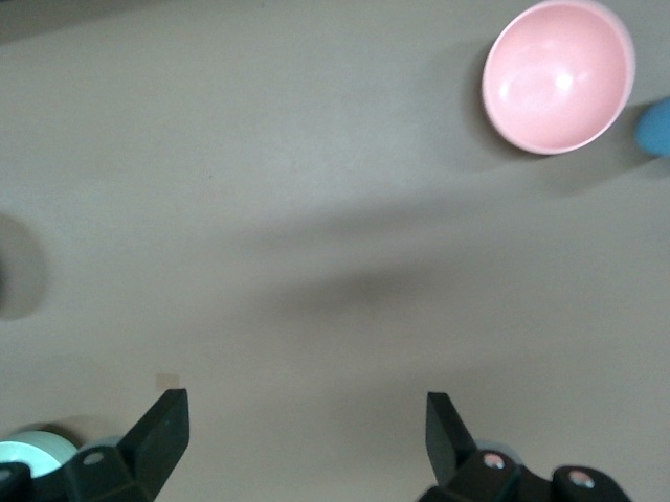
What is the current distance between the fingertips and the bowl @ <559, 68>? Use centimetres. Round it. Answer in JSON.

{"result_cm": 42}

